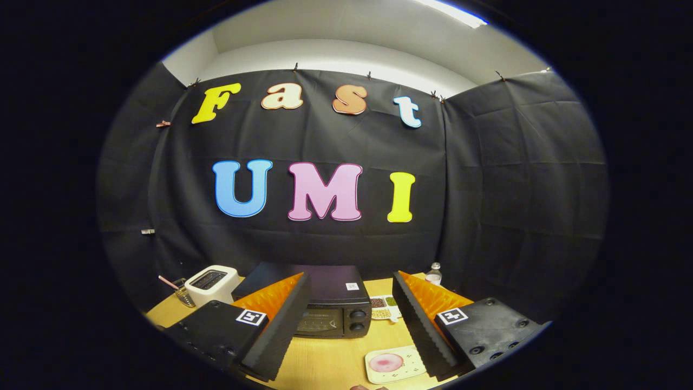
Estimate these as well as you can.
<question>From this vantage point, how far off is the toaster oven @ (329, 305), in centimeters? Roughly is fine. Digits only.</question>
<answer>32</answer>
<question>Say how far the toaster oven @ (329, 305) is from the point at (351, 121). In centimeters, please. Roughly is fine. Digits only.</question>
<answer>96</answer>
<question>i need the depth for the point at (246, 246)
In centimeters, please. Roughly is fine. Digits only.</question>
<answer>74</answer>
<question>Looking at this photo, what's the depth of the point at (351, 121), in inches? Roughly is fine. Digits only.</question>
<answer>35</answer>
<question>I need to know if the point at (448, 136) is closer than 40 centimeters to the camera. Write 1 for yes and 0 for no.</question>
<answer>0</answer>
